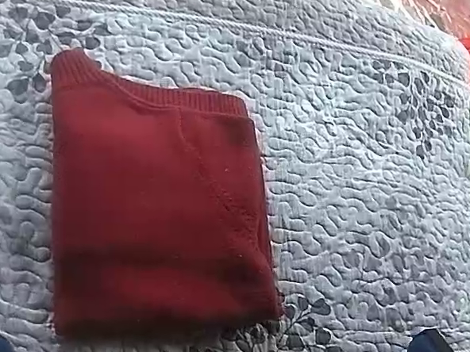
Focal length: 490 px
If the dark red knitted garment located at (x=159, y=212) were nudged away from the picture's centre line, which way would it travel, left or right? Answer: Left
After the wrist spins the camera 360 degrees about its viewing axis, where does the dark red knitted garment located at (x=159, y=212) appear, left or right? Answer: Left
